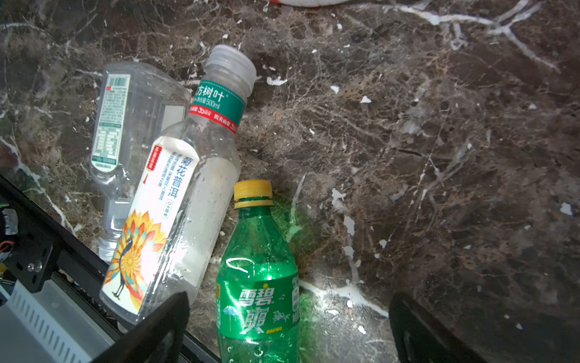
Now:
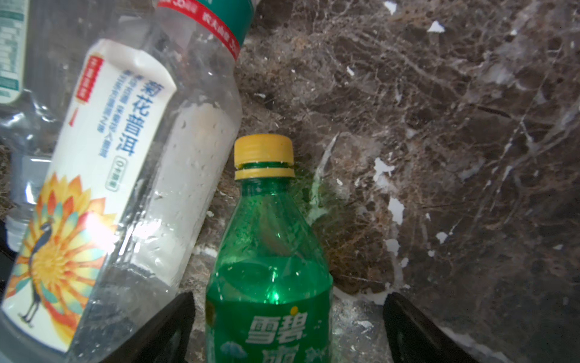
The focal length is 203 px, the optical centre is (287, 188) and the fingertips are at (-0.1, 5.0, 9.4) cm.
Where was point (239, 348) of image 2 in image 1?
[233, 309]
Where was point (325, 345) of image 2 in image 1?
[289, 312]
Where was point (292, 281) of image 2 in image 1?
[266, 268]
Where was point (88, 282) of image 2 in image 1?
[150, 273]
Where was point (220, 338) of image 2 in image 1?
[223, 304]
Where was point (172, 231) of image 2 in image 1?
[196, 243]
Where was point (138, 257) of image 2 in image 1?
[174, 265]
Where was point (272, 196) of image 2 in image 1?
[258, 217]
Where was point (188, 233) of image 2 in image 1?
[206, 246]
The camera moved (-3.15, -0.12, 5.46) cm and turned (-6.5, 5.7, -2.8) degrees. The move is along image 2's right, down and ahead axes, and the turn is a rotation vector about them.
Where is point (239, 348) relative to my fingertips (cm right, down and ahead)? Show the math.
In image 1: (233, 309)
Lens distortion: small
Without the rotation = (233, 309) rotated by (6.5, -5.7, 2.8) degrees = (209, 280)
Disparity in y = 280 - 348 = -68 px
Pixels from centre = 280 - 188 = 92 px
Depth = (focal length · move down - pixels from centre · move ahead) / disparity = (203 · (-0.12) - 92 · 5.46) / (-68) = (-24.36 - 502.32) / (-68) = -526.68 / (-68) = 7.7 cm
Right of the camera ≈ -1.9 cm
Down from the camera ≈ 5.7 cm
From the fingertips = (right, down, depth) - fingertips = (-1.9, 5.7, 7.7) - (-0.1, 5.0, 9.4) = (-1.8, 0.7, -1.7) cm
Would closing now pinch that exact spot? yes
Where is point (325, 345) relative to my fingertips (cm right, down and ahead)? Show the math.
In image 1: (289, 312)
Lens distortion: small
Without the rotation = (289, 312) rotated by (6.5, -5.7, 2.8) degrees = (264, 282)
Disparity in y = 282 - 345 = -63 px
Pixels from centre = 282 - 188 = 94 px
Depth = (focal length · move down - pixels from centre · move ahead) / disparity = (203 · (-0.12) - 94 · 5.46) / (-63) = (-24.36 - 513.24) / (-63) = -537.6 / (-63) = 8.5 cm
Right of the camera ≈ 1.6 cm
Down from the camera ≈ 6.1 cm
From the fingertips = (right, down, depth) - fingertips = (1.6, 6.1, 8.5) - (-0.1, 5.0, 9.4) = (1.7, 1.1, -0.9) cm
Would closing now pinch that exact spot? yes
